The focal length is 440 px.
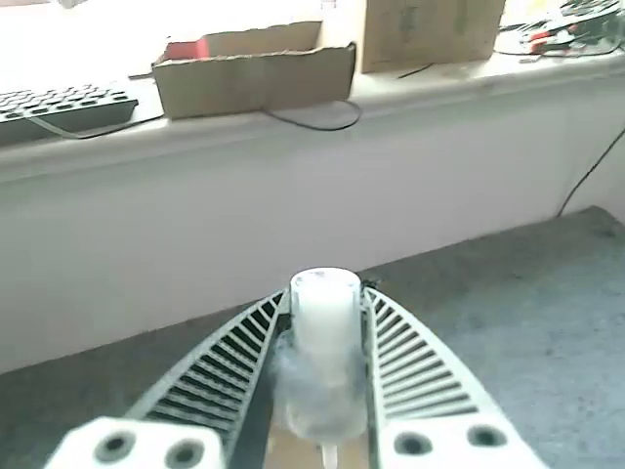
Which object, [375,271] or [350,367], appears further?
[375,271]

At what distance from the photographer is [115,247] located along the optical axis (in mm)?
489

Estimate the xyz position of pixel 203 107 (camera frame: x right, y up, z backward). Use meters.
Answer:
(-0.102, 0.118, -0.416)

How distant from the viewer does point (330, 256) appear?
0.614m

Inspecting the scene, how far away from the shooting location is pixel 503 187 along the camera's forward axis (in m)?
0.669

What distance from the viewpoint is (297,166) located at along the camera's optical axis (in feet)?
1.700

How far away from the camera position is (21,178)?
16.38 inches

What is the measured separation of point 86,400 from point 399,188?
17.72 inches

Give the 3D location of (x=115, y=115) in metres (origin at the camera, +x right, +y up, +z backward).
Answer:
(-0.185, 0.111, -0.417)

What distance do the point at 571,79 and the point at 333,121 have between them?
0.345 metres

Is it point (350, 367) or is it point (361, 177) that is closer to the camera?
point (350, 367)

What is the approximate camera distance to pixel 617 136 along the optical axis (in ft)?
2.299

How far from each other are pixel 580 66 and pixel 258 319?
624 millimetres

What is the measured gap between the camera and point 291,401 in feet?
0.389

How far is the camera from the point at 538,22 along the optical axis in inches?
22.99

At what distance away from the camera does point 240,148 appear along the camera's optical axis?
48.0 cm

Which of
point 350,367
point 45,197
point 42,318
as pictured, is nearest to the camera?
point 350,367

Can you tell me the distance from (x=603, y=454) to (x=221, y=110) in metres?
0.479

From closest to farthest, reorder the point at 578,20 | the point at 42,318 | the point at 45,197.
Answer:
the point at 45,197 < the point at 42,318 < the point at 578,20

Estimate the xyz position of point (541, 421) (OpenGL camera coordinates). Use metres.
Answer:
(0.225, -0.184, -0.433)

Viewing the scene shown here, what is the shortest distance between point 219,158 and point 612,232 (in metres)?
0.593

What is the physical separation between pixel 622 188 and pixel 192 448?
0.899 meters

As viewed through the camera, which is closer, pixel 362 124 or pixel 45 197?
pixel 45 197
